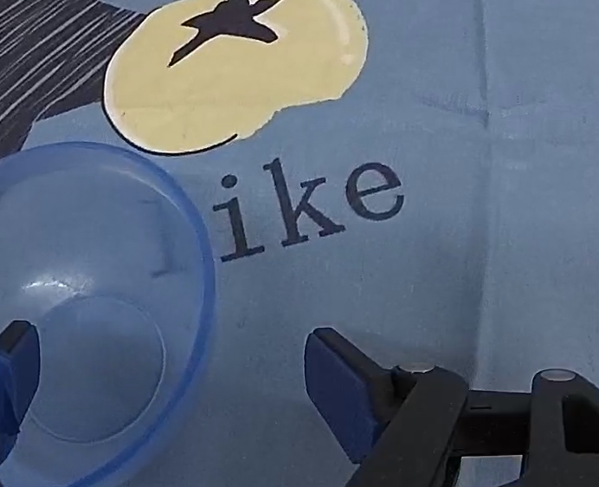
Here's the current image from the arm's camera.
Prompt: Checking: how far is the spot at <65, 164> from my camera right now?
Response: about 178 mm

Prompt: Estimate depth: the spot at <215, 384>.
Response: about 175 mm

Prompt: Tell me the distance from the viewpoint to the spot at <490, 143>.
Response: about 201 mm

Prompt: Check whether the distance from the camera to the spot at <117, 249> exceeds 270 mm. Return a boolean.
Response: false

